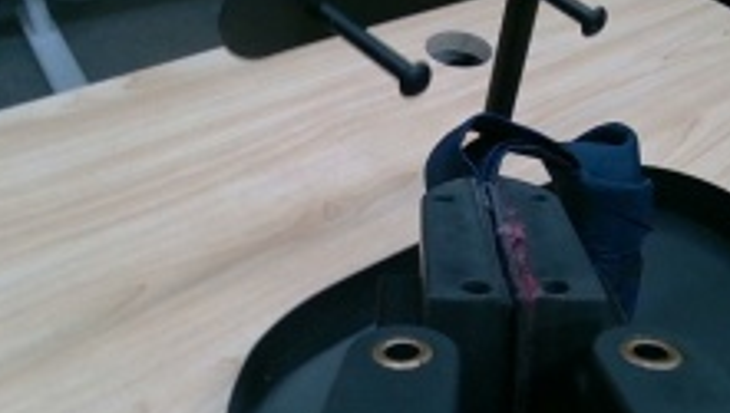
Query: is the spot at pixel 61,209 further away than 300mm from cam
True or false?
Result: True.
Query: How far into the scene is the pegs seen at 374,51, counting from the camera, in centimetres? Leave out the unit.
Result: 16.7
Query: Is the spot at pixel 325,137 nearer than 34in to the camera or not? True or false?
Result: True.
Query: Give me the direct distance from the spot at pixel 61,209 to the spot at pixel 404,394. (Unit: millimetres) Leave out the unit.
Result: 361
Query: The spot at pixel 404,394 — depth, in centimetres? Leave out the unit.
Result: 6.5
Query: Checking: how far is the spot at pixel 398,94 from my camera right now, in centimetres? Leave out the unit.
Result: 47.5
